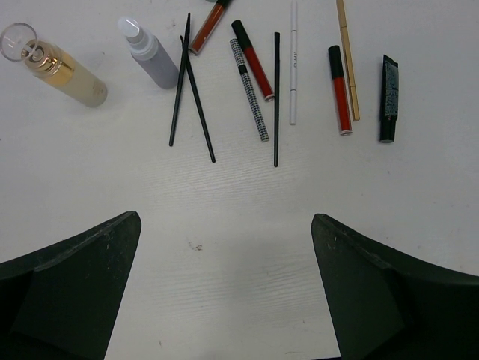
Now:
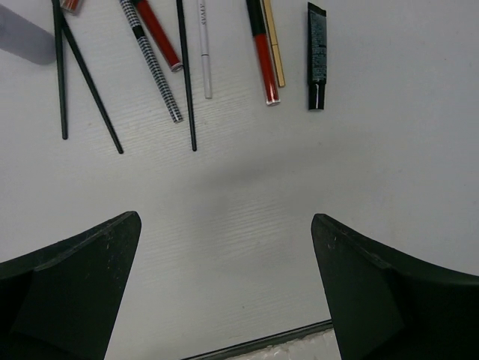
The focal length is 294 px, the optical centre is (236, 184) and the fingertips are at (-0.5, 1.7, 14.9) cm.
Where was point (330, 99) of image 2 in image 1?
[400, 134]
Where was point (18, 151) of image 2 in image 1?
[132, 151]
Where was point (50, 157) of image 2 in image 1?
[156, 159]
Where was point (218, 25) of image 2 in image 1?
[306, 69]
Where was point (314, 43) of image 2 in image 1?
[388, 86]
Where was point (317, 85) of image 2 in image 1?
[389, 120]
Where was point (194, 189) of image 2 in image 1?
[271, 200]
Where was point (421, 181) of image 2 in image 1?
out of view
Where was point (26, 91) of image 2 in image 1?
[149, 106]
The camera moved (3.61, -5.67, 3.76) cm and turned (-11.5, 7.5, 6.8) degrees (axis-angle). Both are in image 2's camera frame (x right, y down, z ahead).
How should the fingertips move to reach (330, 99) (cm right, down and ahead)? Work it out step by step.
Match in image 1: (400, 134)
Lens distortion: small
Corrected for the turn = (400, 134) rotated by (11.5, -7.5, -6.8) degrees = (351, 58)
Disparity in y = 58 − 99 = -41 px
Pixels from centre = 58 − 184 = -126 px
Depth = (focal length × move down − pixels from centre × move ahead) / disparity = (294 × (-5.67) − (-126) × 3.76) / (-41) = (-1666.98 − (-473.76)) / (-41) = -1193.22 / (-41) = 29.1 cm
Right of the camera = (x − centre x) × depth / focal length = (330 − 236) × 29.1 / 294 = 9.3 cm
Down from the camera = (y − centre y) × depth / focal length = (99 − 184) × 29.1 / 294 = -8.4 cm
Offset = (right, down, depth) − fingertips = (9.3, -8.4, 29.1) − (-0.5, 1.7, 14.9) = (9.8, -10.1, 14.2) cm
Is that point where the fingertips would close? no
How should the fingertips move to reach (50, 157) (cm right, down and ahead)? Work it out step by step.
Match in image 1: (156, 159)
Lens distortion: small
Corrected for the turn = (156, 159) rotated by (11.5, -7.5, -6.8) degrees = (103, 108)
Disparity in x = 103 − 50 = 53 px
Pixels from centre = 103 − 236 = -133 px
Depth = (focal length × move right − pixels from centre × move ahead) / disparity = (294 × 3.61 − (-133) × 3.76) / 53 = (1061.34 − (-500.08)) / 53 = 1561.42 / 53 = 29.5 cm
Right of the camera ≈ -19.0 cm
Down from the camera ≈ -2.7 cm
Offset = (right, down, depth) − fingertips = (-19.0, -2.7, 29.5) − (-0.5, 1.7, 14.9) = (-18.5, -4.4, 14.6) cm
Is that point where the fingertips would close? no
